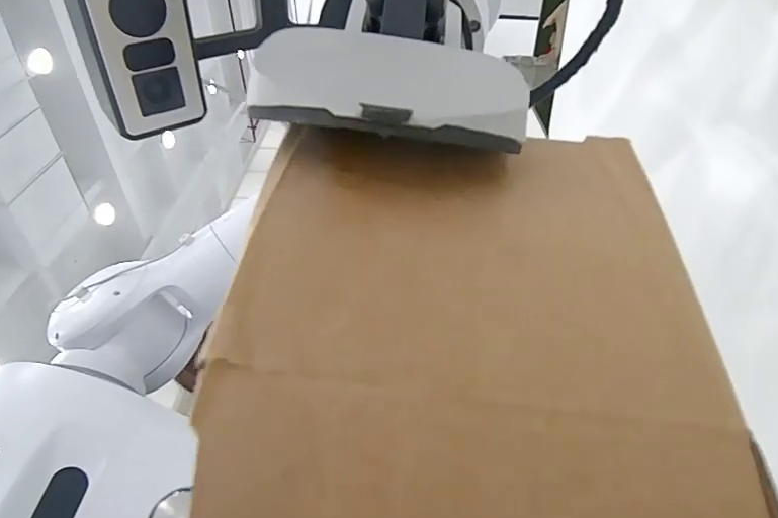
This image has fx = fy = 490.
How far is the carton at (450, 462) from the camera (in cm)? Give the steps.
Actual size ≈ 7.5 cm
Opposite edges: (199, 444), (771, 486)
Size in the image = √((771 − 199)² + (486 − 444)²) = 574 px
Depth = focal length × actual size ÷ size in the image = 490 × 7.5 ÷ 574 = 6.4 cm
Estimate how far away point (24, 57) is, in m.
3.472
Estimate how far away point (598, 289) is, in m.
0.079
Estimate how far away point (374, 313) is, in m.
0.073
